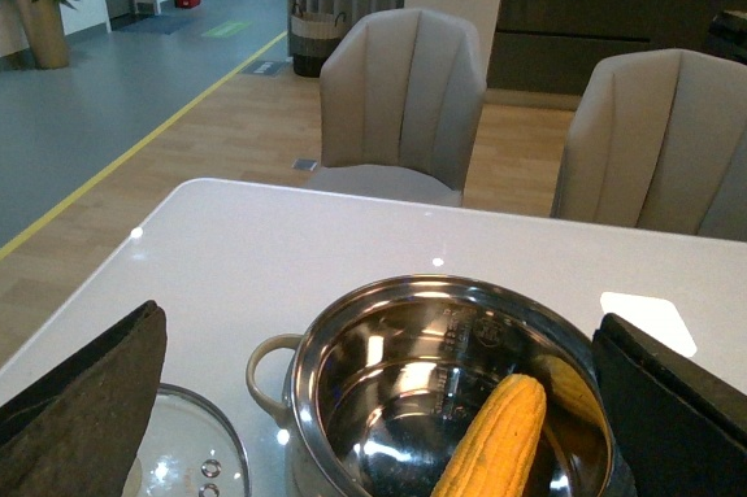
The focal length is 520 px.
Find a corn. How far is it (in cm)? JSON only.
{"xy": [490, 448], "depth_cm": 33.4}
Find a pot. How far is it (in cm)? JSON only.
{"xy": [344, 344], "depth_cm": 41.8}
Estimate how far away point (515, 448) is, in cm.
33.7
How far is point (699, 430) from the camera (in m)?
0.07
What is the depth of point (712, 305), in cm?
64.8
